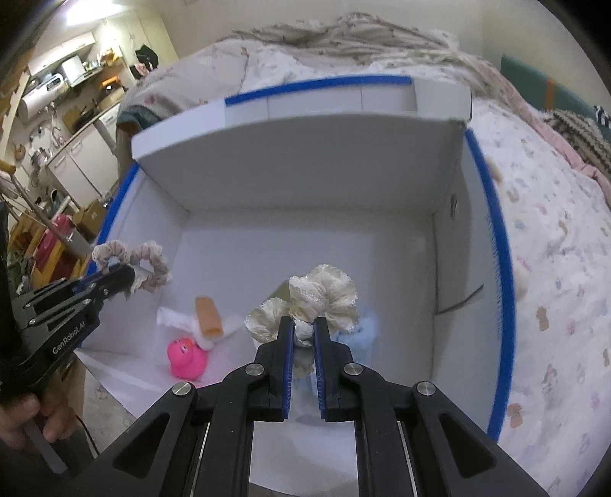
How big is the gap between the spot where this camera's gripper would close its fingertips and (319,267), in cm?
3.7

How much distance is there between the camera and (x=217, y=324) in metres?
0.211

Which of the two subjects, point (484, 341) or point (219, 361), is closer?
point (484, 341)

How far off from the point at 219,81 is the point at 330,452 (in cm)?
86.4

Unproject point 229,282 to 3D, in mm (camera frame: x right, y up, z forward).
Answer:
(-83, -19, 253)

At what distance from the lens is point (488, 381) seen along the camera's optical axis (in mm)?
79

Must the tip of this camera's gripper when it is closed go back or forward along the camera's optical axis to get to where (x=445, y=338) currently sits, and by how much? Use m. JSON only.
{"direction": "forward", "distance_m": 0.029}

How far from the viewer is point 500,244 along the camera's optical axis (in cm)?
8.9

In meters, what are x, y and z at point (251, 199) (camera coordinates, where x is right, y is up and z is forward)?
(-0.062, 0.077, 0.263)

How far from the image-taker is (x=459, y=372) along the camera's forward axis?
0.119 meters

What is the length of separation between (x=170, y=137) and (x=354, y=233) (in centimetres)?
28.0

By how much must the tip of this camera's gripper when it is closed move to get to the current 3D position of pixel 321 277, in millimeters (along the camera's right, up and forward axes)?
(9, 29, 5)

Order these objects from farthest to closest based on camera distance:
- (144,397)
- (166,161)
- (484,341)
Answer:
1. (166,161)
2. (144,397)
3. (484,341)

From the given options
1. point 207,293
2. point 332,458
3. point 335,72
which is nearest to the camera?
point 332,458

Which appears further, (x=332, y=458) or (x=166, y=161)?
(x=166, y=161)

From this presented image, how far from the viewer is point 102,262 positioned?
14.4 cm

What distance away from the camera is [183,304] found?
25.8cm

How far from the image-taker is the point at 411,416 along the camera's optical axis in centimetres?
6.1

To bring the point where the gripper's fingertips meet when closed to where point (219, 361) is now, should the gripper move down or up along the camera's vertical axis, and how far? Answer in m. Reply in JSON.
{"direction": "down", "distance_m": 0.063}

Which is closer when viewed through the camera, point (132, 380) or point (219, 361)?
point (132, 380)

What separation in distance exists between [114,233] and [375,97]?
0.407 metres

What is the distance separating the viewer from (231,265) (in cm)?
26.0

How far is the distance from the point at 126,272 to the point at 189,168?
128mm

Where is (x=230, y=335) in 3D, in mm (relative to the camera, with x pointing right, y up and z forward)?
(-76, -73, 229)

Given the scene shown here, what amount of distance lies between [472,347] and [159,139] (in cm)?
38.6

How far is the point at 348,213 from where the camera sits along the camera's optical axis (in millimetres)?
248

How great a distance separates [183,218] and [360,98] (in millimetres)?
332
